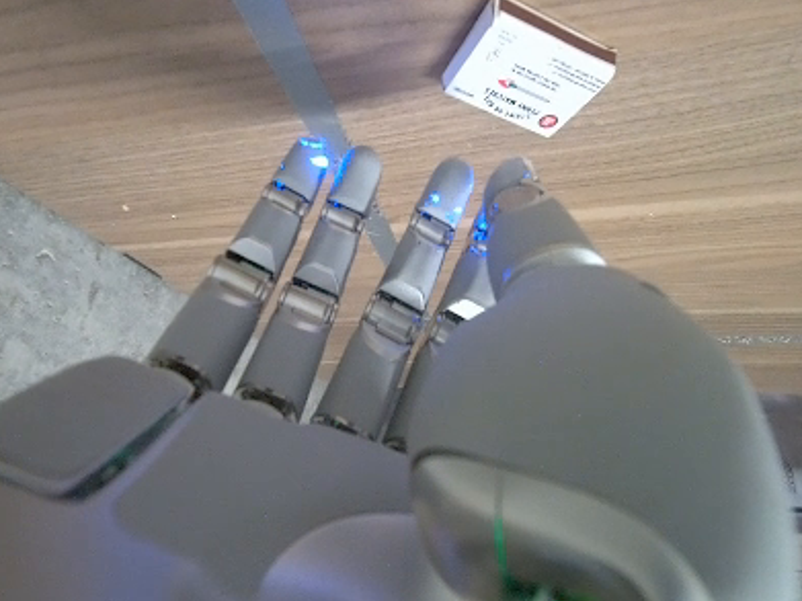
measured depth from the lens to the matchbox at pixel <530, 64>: 17.3 centimetres
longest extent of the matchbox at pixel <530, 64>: 5.7 centimetres
